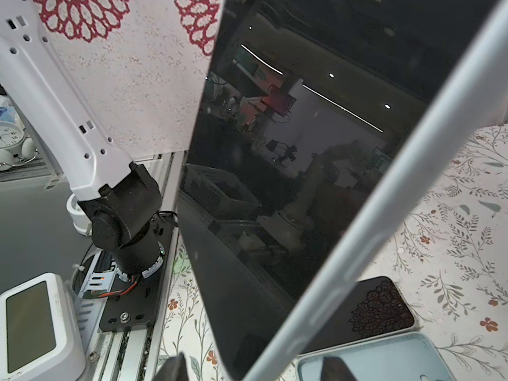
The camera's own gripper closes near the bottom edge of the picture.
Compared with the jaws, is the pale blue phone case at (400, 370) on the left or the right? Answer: right
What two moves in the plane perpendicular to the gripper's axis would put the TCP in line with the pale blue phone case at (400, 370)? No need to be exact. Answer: right by 15 centimeters and down by 22 centimeters
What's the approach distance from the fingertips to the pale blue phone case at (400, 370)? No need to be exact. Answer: 16 centimeters
